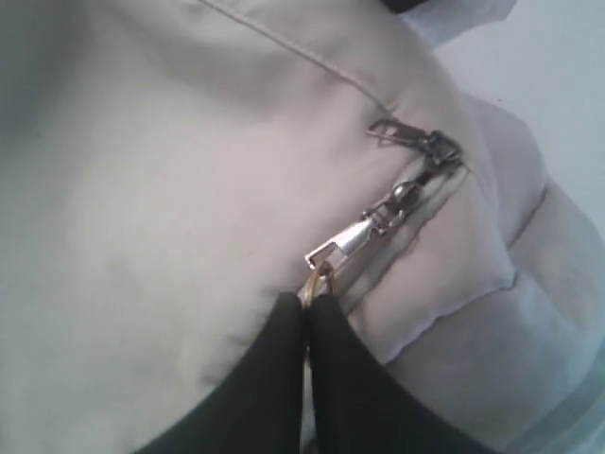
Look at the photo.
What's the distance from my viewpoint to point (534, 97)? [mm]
392 mm.

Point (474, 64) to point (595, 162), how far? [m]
0.128 m.

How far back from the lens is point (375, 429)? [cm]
6.4 cm.

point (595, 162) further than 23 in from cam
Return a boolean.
False

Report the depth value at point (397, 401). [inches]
2.9 in.

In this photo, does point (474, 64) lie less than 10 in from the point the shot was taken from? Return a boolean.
False

